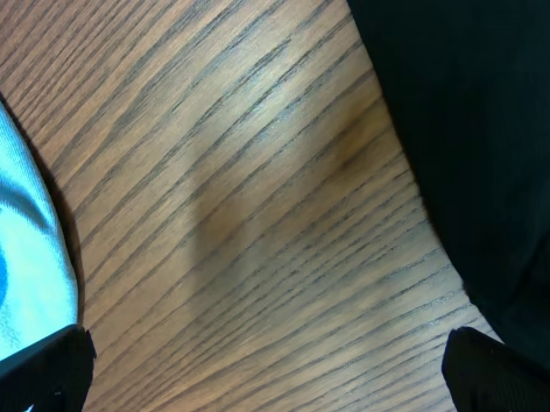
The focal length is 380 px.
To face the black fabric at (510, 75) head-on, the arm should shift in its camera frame up.
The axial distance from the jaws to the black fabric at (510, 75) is 6.4 cm.
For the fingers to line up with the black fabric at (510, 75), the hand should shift 8.2 cm right.
